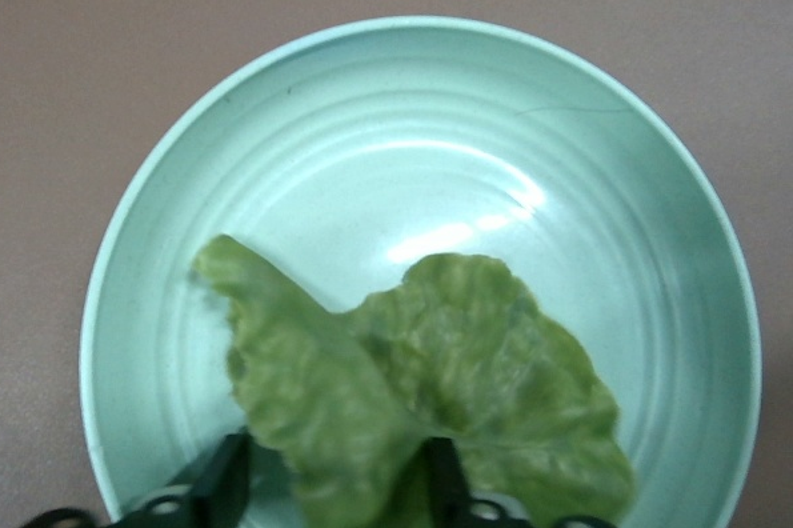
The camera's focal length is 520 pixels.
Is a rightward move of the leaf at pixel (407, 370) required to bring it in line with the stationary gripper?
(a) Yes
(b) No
(b)
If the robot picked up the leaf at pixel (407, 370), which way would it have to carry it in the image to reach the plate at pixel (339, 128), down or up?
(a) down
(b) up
(b)
